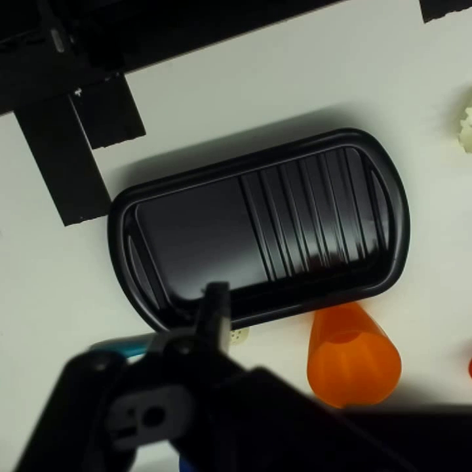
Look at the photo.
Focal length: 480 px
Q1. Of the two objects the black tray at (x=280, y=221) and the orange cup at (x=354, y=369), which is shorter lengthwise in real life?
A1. orange cup

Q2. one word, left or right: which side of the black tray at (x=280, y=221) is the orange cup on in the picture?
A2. right

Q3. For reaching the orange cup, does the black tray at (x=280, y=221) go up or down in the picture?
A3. down

